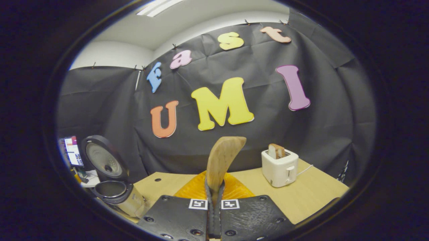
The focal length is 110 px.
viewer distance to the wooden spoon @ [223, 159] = 0.093 meters
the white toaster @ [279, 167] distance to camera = 0.348 meters
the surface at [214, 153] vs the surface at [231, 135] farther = the surface at [231, 135]
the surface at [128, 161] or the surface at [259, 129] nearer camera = the surface at [259, 129]
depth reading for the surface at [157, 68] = 0.861 meters
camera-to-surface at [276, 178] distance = 0.354 meters
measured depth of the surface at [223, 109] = 0.618 meters
